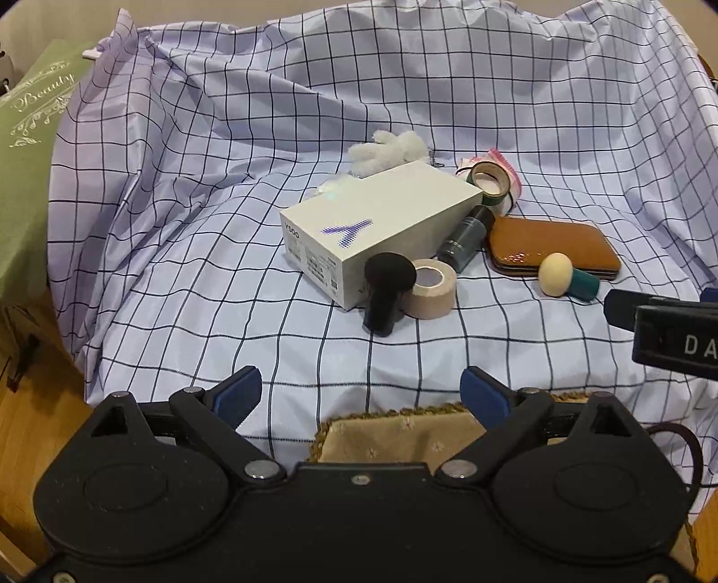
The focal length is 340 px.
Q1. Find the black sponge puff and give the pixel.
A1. (386, 287)

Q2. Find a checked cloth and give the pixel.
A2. (225, 251)

